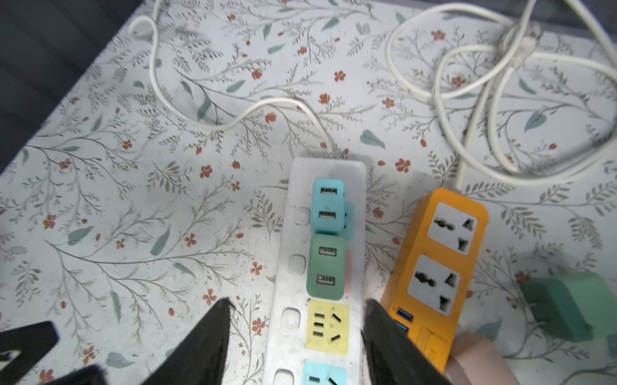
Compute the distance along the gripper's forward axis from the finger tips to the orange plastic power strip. 7.5 cm
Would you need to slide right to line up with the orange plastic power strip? yes
